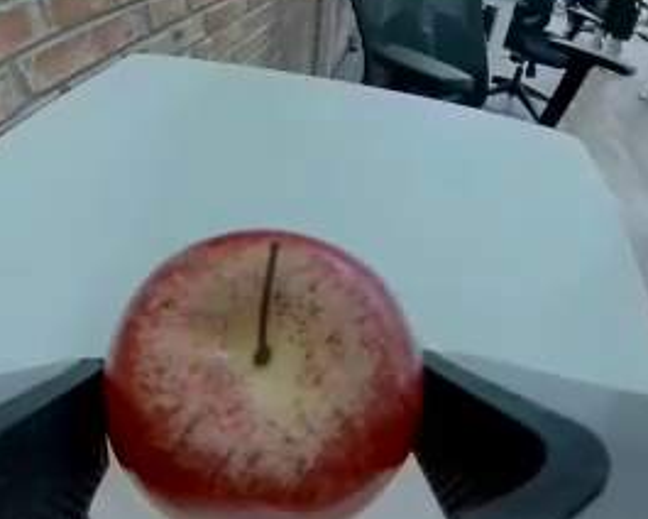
### camera distance: the spot at pixel x=421, y=270 less than the spot at pixel x=321, y=84?
yep

### Depth to the apple at x=265, y=368, please. (Use unknown if it's out of view.)
~6.3 cm

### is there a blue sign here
nope

### So how far is the spot at pixel x=84, y=11 from the spot at pixel x=412, y=268?
~45.4 cm

